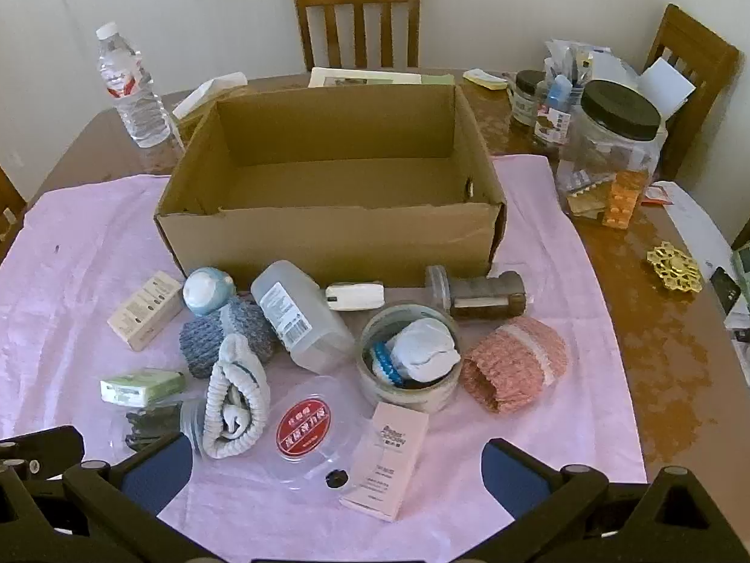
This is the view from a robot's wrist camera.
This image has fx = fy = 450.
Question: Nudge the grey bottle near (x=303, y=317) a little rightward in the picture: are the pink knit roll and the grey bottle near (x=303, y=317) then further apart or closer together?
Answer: Closer together

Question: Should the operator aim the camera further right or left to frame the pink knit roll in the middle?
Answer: Right

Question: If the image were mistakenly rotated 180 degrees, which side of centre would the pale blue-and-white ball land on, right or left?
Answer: Right

